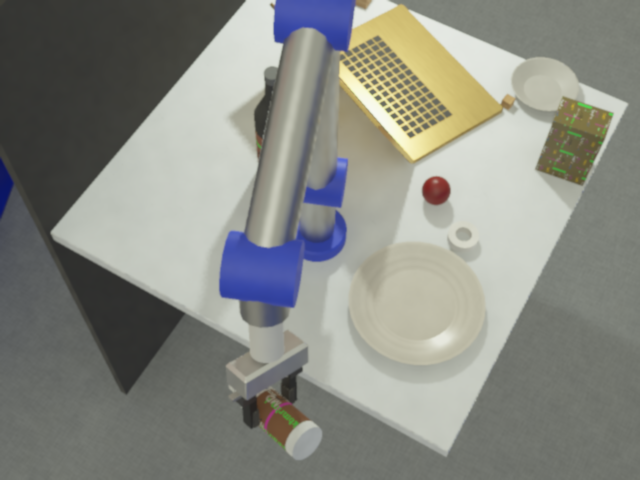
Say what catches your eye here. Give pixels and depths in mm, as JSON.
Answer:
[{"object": "box", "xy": [574, 140], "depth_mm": 1710}, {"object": "laptop", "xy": [412, 85], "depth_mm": 1918}]

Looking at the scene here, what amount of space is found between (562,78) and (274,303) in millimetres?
1071

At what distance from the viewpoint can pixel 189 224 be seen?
5.765 ft

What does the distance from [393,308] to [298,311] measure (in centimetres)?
17.5

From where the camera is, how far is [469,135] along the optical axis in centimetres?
187.1

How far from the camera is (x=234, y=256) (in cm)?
111.4

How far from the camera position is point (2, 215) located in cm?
278.3

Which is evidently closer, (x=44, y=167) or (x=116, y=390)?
(x=44, y=167)

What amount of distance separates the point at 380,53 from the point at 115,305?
86.0 centimetres

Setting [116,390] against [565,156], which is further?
[116,390]

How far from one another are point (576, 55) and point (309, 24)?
7.327ft

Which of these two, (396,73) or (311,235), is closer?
(311,235)

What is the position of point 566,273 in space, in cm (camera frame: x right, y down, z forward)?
(73.6, 10.0, 270.6)

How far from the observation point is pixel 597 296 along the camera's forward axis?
8.758 ft

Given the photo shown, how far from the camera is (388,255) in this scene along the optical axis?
1.711 metres

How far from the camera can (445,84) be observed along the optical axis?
192.1cm

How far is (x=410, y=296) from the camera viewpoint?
1681 mm

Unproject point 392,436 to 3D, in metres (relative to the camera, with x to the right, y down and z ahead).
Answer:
(0.196, 0.532, 2.453)
